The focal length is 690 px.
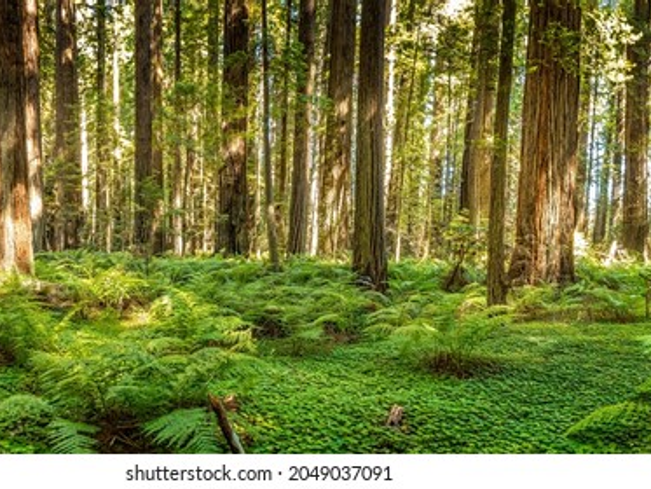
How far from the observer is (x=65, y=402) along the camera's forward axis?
422cm

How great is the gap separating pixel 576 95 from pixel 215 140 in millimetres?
6724

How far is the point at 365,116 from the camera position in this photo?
29.0 ft

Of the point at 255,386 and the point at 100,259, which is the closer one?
the point at 255,386

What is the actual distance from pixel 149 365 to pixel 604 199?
27592mm

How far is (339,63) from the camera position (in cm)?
1219

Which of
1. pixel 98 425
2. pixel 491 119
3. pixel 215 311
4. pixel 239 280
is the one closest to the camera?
pixel 98 425

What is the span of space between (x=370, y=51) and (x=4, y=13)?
15.0ft

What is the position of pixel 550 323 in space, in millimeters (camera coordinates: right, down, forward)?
(2291, 815, 7308)

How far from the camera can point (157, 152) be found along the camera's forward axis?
18.3 meters

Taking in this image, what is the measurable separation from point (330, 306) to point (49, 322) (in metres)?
2.97

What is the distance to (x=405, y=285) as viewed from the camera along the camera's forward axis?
9790mm

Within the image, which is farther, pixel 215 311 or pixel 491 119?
pixel 491 119

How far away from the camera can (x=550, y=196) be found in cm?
885

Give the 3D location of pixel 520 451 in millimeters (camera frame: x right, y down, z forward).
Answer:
(1084, 1157, 3968)

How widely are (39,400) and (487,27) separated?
6.33 m

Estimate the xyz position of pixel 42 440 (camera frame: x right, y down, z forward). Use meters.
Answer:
(-1.66, 1.15, 3.88)

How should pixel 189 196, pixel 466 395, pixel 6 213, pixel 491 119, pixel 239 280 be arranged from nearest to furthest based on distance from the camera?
pixel 466 395 < pixel 6 213 < pixel 239 280 < pixel 491 119 < pixel 189 196

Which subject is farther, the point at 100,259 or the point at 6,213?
the point at 100,259

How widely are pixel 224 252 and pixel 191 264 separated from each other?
3.05 meters

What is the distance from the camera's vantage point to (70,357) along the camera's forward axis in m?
4.79

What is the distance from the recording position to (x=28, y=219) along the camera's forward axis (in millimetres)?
8479

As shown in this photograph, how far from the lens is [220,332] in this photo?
5.54 m
